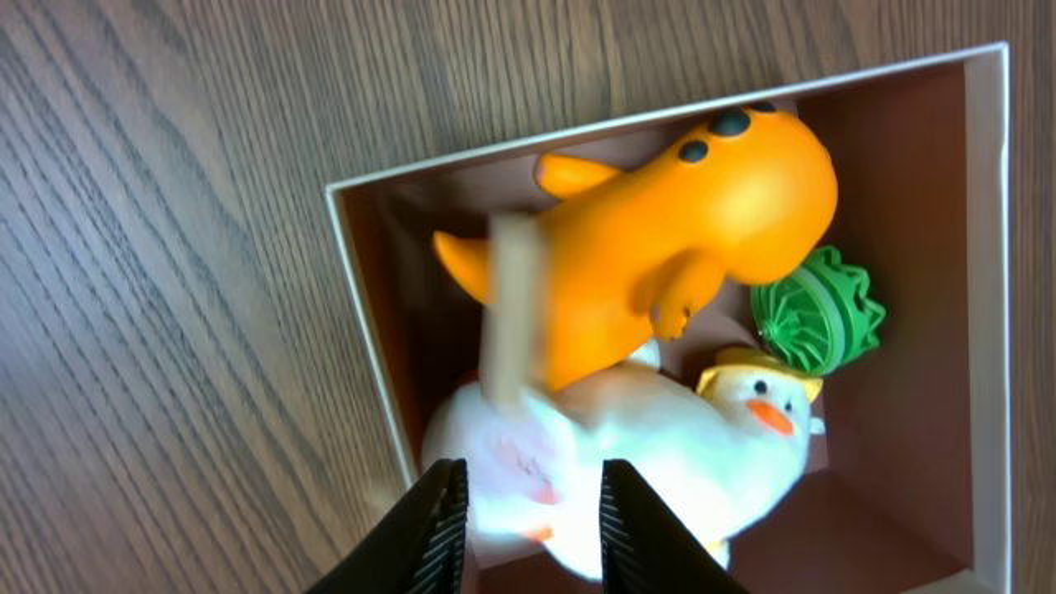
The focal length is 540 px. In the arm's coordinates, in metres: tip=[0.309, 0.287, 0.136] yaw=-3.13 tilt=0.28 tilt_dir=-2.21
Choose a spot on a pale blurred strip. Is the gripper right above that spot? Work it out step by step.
Pale blurred strip: pixel (515, 314)
Where the gripper would land: (468, 310)
Error right in the picture ≈ 0.011 m
Error up in the picture ≈ 0.013 m
Picture right, in the arm's axes = (cos(yaw), sin(yaw)) = (cos(-3.13), sin(-3.13)) = (-1.000, -0.012)
Picture up, in the arm's axes = (-sin(yaw), cos(yaw)) = (0.012, -1.000)
Move = error right × picture right + error up × picture up = 0.011 × (-1.000, -0.012) + 0.013 × (0.012, -1.000) = (-0.011, -0.013) m
Goal = tip + move = (0.309, 0.287) + (-0.011, -0.013) = (0.298, 0.274) m
Distance to move = √((-0.011)² + (-0.013)²) = 0.017 m
Lined up (within 0.02 m)? 0.017 < 0.02, so yes
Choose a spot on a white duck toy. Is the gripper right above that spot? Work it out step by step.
White duck toy: pixel (662, 446)
Where the gripper would land: (468, 310)
Error right in the picture ≈ 0.059 m
Error up in the picture ≈ -0.031 m
Picture right, in the arm's axes = (cos(yaw), sin(yaw)) = (cos(-3.13), sin(-3.13)) = (-1.000, -0.012)
Picture up, in the arm's axes = (-sin(yaw), cos(yaw)) = (0.012, -1.000)
Move = error right × picture right + error up × picture up = 0.059 × (-1.000, -0.012) + (-0.031) × (0.012, -1.000) = (-0.059, 0.030) m
Goal = tip + move = (0.309, 0.287) + (-0.059, 0.030) = (0.250, 0.317) m
Distance to move = √((-0.059)² + 0.030²) = 0.066 m
Lined up (within 0.02 m)? 0.066 ≥ 0.02, so no
